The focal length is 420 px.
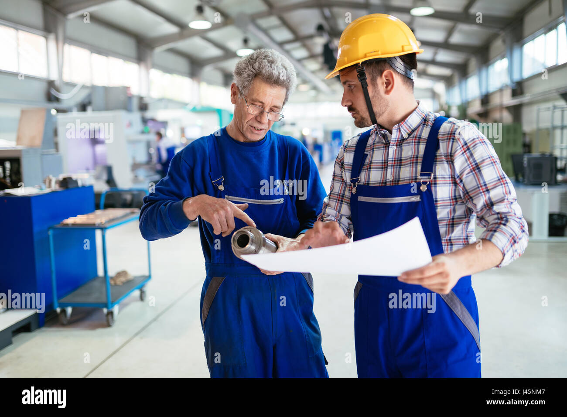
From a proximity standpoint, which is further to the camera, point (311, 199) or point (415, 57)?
point (311, 199)

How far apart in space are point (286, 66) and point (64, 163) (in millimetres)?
9011

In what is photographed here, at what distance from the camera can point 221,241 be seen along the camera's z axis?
1.62 meters

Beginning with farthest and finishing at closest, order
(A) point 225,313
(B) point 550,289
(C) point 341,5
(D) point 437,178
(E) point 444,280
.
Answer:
(C) point 341,5 > (B) point 550,289 > (A) point 225,313 > (D) point 437,178 > (E) point 444,280

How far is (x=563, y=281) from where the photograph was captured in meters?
5.08

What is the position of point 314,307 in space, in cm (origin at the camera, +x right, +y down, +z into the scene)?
(31, 99, 424)

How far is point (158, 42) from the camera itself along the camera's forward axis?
16.2m

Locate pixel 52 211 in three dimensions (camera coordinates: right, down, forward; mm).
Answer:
(-2220, 27, 4066)

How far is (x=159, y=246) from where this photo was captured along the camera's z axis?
7020 millimetres

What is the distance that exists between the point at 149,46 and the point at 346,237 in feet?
55.4

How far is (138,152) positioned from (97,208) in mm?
1580

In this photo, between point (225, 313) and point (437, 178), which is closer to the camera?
point (437, 178)

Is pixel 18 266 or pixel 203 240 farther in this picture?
pixel 18 266

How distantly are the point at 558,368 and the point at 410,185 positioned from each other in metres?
2.77

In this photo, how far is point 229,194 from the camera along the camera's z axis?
1643 mm

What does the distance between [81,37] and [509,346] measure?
14397 mm

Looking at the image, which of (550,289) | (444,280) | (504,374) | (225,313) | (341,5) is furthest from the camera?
(341,5)

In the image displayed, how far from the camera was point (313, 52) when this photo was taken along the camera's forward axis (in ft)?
78.1

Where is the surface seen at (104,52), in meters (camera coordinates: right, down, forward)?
(-6.03, -5.25, 14.23)

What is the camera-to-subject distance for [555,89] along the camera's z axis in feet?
34.6

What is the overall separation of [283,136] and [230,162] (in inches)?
10.4

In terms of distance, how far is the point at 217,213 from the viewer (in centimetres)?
138

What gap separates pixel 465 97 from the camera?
22.0 m
